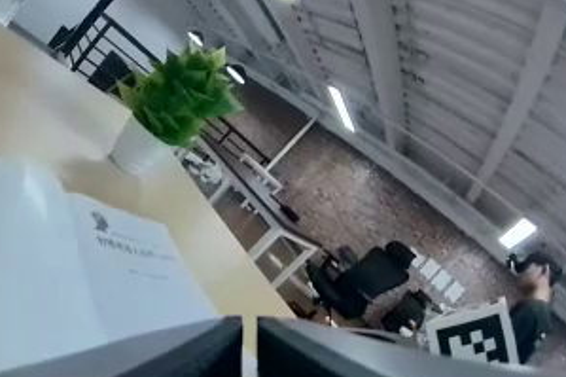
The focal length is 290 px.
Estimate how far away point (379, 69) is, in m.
2.91
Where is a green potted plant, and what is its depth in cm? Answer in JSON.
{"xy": [182, 95], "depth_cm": 49.7}
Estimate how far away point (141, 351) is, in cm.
7.4
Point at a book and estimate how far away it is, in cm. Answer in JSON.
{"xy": [6, 264], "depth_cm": 17.3}
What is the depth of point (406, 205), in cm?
406.7
